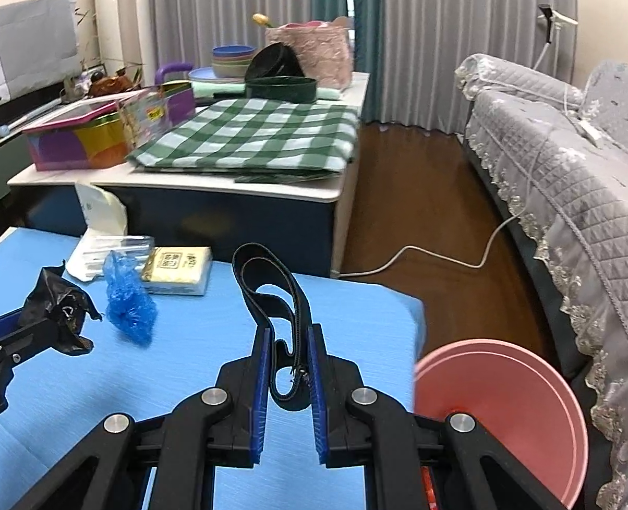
Tell me the distance between the spot at [506, 271] and the spot at [51, 271]. Tell me briefly. Answer: The 3D distance between the spot at [506, 271] and the spot at [51, 271] comes to 100.8 cm.
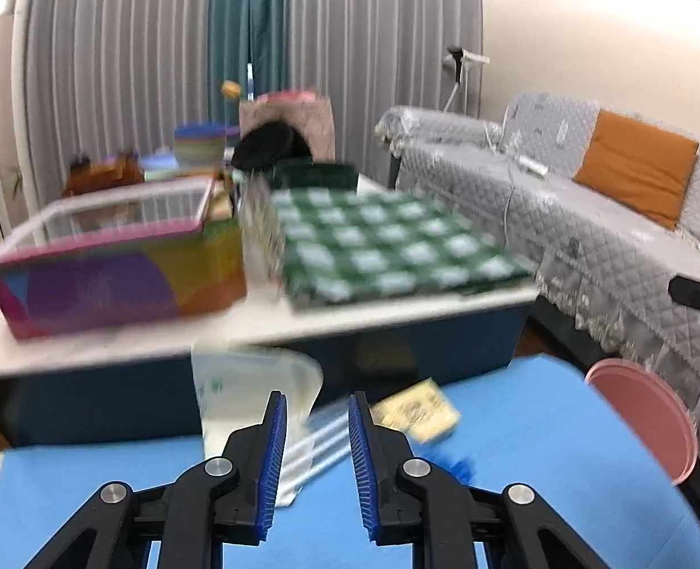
Tell me the distance between the spot at [360, 54] and the spot at [409, 330]. Tell me briefly. Answer: The 3D distance between the spot at [360, 54] and the spot at [409, 330] comes to 205.4 cm.
